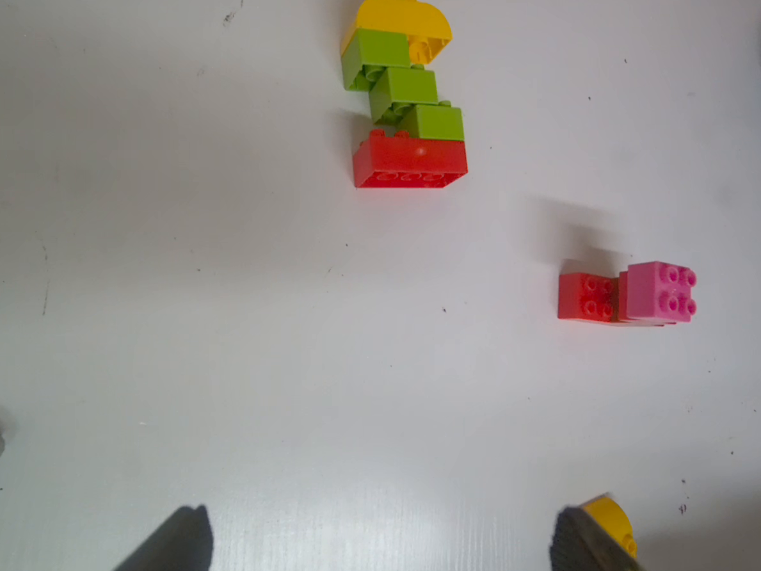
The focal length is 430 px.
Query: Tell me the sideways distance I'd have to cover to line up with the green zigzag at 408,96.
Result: Right 0.6 inches
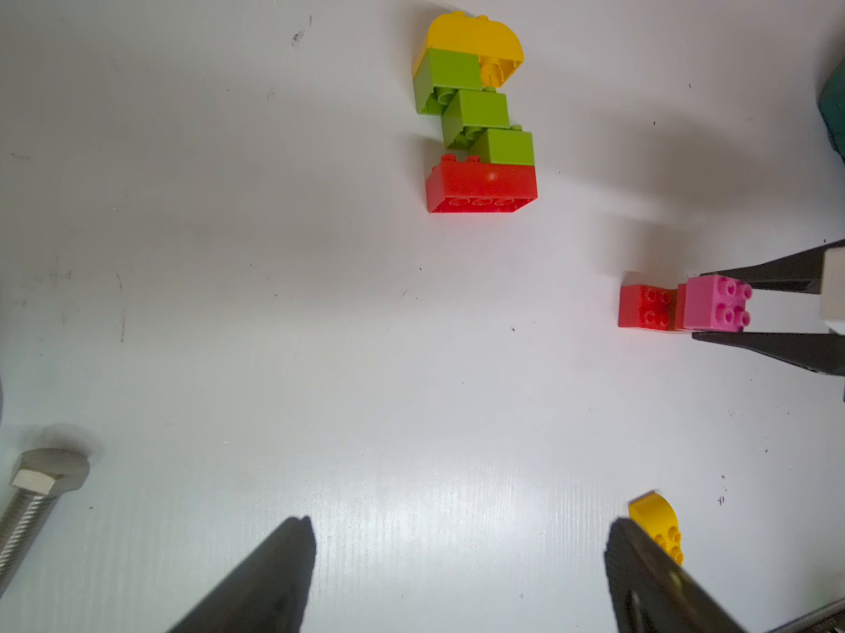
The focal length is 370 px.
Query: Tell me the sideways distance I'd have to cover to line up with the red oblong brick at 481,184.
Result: Right 0.5 inches
